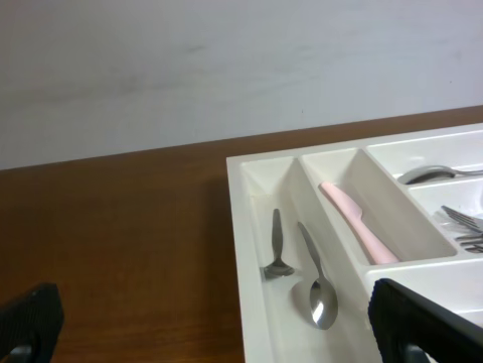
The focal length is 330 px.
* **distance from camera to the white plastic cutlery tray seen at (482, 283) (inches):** 10
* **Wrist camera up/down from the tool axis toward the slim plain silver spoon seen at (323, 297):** down
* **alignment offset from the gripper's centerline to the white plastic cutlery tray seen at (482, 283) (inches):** right by 8 and down by 4
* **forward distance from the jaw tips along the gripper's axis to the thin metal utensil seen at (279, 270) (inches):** 7
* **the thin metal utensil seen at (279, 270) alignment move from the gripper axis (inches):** right by 2 and down by 6
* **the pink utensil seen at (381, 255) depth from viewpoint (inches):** 12
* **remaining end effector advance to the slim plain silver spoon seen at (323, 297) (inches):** 5
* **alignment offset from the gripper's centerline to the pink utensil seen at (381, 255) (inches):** right by 6 and down by 5
